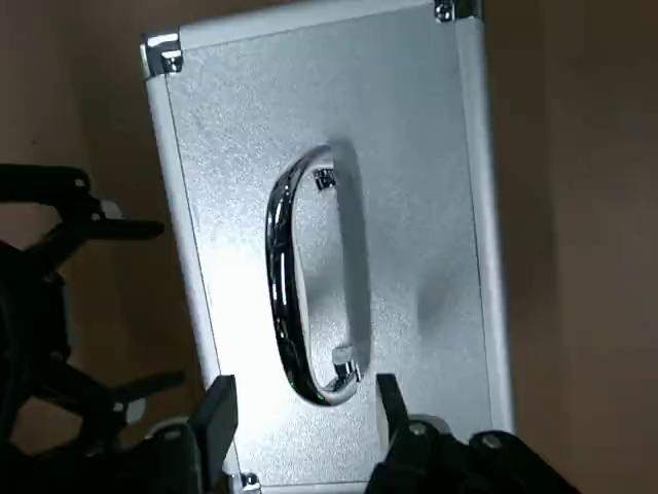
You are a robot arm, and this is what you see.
Let me know the depth of the point at (297, 368). Answer in millimeters.

It's 148mm away.

Please report the distance between the lens and the handle. Answer in millimeters.

About 143mm.

Is it the case that the point at (186, 218) is closer to the camera than the point at (291, 378)? Answer yes or no.

No.

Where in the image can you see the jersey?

I can't tell, because I don't see any jersey.

